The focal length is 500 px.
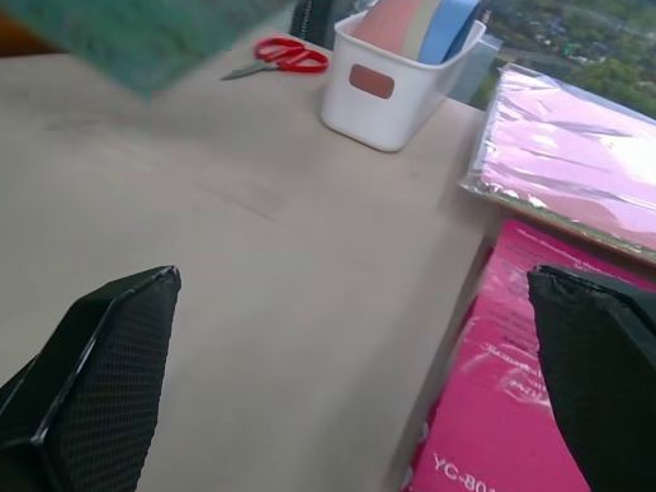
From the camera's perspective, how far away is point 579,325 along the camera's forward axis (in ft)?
0.274

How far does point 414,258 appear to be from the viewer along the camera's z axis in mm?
349

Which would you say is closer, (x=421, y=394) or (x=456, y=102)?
(x=421, y=394)

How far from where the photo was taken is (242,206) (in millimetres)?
342

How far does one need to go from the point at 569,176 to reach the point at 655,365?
387mm

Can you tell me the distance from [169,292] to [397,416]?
175mm

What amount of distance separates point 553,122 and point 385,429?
0.382 m

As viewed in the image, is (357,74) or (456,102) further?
(456,102)

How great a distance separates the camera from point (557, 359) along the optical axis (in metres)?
0.091

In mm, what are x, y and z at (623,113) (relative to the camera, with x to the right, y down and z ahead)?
(323, -145, 551)

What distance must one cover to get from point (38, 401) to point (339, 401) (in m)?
0.194

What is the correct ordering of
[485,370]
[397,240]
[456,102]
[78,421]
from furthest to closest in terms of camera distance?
1. [456,102]
2. [397,240]
3. [485,370]
4. [78,421]

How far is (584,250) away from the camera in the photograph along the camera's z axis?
371mm

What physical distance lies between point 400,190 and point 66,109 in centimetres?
27.3

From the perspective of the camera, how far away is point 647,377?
0.067m

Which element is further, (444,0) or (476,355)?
(444,0)

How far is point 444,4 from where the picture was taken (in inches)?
17.40

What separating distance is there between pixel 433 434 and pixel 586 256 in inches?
8.50

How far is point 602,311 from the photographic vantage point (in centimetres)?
7.7

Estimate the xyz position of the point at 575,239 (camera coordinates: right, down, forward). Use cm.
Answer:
(18.1, -0.5, 37.1)

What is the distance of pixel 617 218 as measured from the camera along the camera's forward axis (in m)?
0.379

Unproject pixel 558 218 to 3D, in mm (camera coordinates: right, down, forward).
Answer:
(164, -20, 361)

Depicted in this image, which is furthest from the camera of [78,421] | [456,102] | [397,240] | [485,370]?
[456,102]
